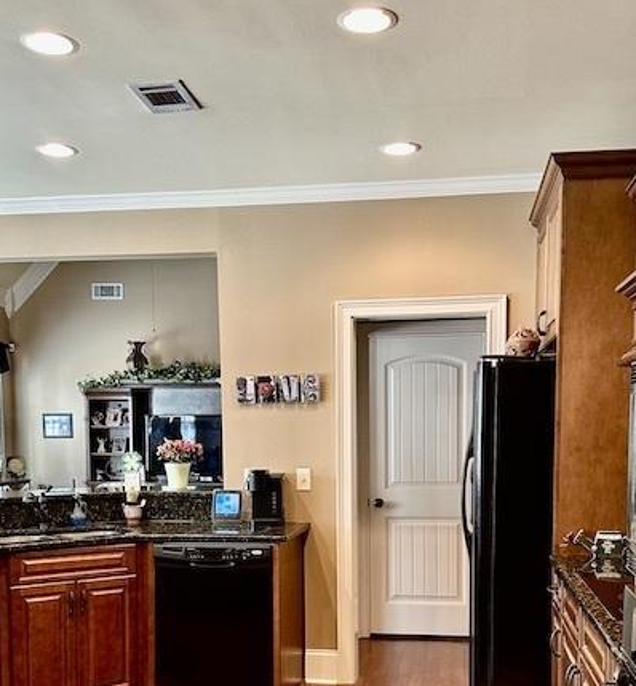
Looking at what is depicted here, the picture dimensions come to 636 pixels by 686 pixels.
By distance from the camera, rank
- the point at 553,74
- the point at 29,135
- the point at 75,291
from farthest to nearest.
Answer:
the point at 75,291, the point at 29,135, the point at 553,74

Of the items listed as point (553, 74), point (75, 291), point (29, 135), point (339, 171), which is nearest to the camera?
point (553, 74)

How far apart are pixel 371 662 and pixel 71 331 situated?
5.25 metres

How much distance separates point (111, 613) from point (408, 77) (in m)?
2.77

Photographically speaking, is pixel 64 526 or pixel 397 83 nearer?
pixel 397 83

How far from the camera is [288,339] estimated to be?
405 centimetres

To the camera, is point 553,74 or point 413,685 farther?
point 413,685

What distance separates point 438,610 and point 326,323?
6.69 ft

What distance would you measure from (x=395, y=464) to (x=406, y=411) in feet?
1.13

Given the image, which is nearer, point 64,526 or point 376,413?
point 64,526

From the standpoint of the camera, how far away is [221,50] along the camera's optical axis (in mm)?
2366

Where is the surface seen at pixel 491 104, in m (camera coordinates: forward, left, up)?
(2.81, -0.65, 0.89)

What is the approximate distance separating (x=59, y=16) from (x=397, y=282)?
7.26ft

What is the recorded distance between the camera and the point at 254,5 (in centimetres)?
210

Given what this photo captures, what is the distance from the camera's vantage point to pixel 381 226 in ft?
13.0

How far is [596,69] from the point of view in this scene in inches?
98.0

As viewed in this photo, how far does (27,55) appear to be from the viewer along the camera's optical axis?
7.87 feet

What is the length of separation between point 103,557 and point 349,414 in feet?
4.72

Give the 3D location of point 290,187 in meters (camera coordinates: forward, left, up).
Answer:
(3.97, 0.15, 0.82)

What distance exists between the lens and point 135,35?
2.27 metres

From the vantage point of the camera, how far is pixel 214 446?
7.37 meters

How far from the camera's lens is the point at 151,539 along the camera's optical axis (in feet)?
11.9

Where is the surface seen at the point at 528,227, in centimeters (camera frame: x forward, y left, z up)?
(381, -108, 59)
